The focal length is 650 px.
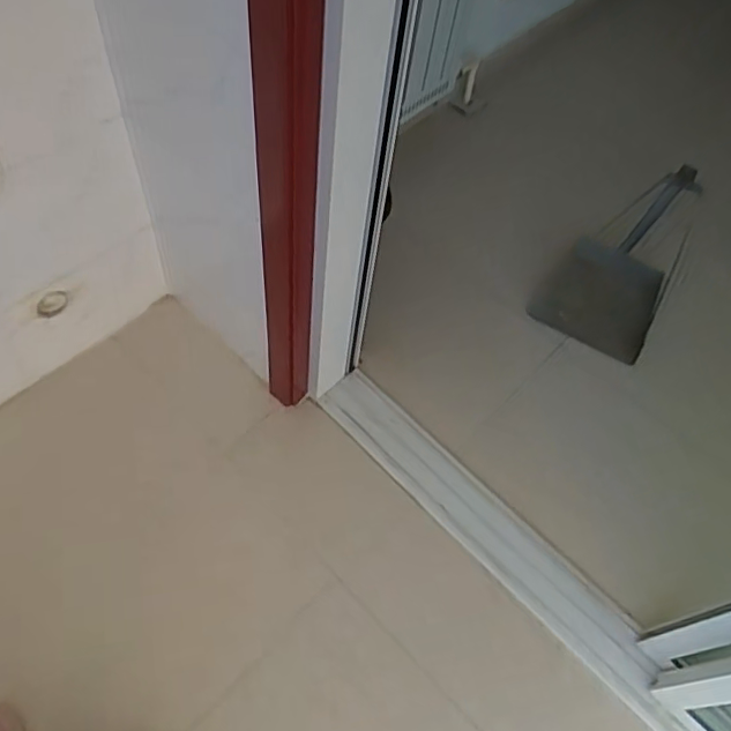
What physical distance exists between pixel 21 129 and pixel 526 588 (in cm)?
127.0

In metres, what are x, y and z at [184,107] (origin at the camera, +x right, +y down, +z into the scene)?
(-0.325, -0.462, 1.112)

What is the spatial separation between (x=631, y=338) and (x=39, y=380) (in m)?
1.400

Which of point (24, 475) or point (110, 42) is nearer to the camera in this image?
point (110, 42)

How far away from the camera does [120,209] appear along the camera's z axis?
126.1 cm

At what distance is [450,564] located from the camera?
4.424 ft

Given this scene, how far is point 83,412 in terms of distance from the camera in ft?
4.761

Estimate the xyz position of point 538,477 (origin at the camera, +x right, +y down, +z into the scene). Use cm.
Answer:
(42.7, 27.6, 167.0)

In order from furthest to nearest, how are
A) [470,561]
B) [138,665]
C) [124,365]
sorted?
[124,365] > [470,561] > [138,665]

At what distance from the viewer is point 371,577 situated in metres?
1.333

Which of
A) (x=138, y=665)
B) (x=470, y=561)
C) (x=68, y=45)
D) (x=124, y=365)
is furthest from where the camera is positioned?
(x=124, y=365)

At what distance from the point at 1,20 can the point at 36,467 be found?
0.917 m

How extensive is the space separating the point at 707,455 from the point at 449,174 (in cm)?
111.3

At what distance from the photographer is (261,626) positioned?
1281 millimetres

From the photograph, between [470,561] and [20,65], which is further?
[470,561]

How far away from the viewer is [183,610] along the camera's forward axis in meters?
1.292

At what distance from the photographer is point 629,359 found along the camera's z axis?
62.46 inches

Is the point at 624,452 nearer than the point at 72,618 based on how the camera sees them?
No

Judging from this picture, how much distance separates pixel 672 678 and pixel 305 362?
897 millimetres

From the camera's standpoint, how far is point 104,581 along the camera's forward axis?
1.306m

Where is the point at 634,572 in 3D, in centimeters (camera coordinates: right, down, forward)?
(59.4, 45.6, 152.2)

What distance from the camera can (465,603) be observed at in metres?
1.318

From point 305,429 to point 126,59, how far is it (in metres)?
0.826
